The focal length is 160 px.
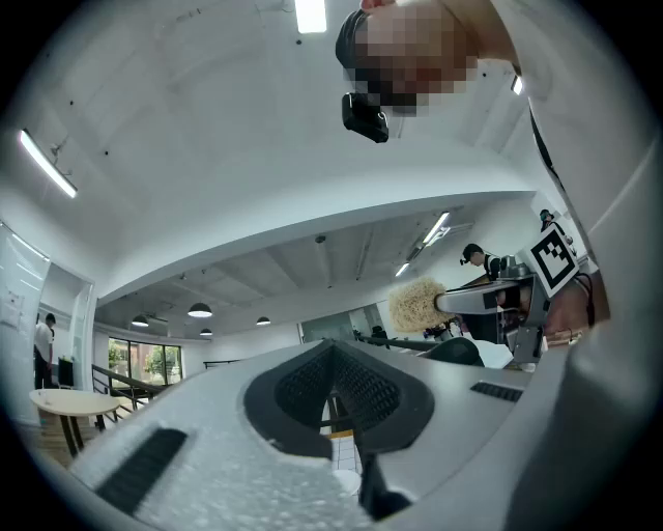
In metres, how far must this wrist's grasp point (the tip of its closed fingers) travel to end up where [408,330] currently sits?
0.137

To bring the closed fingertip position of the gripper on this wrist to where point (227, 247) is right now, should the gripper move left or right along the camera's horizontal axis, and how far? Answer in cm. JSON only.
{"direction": "left", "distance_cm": 91.7}

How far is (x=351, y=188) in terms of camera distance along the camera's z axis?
136.1 centimetres

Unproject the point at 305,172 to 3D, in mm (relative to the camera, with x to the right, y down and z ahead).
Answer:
(-275, -964, 1504)

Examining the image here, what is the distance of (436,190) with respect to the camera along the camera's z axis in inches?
52.60

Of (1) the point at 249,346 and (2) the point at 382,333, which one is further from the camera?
(1) the point at 249,346

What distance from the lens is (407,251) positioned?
18.456 ft

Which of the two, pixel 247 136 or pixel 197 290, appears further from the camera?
pixel 197 290

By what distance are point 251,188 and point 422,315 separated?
184.3 cm

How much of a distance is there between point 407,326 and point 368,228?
401.8 centimetres

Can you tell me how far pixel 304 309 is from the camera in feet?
20.464

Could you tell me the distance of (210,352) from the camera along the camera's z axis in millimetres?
5330

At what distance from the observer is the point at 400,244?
16.589 ft

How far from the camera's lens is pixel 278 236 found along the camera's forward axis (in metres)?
1.302

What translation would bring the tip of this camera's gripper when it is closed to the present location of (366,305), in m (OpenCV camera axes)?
(1.450, 1.670, 6.225)

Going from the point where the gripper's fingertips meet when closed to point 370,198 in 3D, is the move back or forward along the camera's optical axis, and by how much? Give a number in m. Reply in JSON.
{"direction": "forward", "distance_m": 1.187}

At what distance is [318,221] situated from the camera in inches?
49.97

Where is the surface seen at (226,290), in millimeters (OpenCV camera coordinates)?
(-3593, 919, 4765)

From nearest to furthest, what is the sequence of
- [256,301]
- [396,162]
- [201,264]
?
[201,264]
[396,162]
[256,301]

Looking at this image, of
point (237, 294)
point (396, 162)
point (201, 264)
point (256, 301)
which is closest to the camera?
point (201, 264)

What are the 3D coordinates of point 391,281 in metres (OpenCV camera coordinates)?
(2.665, 0.778, 6.709)

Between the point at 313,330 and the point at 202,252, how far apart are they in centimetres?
560.7

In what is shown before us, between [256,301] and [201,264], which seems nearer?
[201,264]

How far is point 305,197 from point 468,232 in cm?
562.6

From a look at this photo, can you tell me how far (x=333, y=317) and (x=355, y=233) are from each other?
3.723 m

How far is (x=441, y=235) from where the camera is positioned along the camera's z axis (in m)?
3.949

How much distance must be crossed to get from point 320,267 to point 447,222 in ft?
13.171
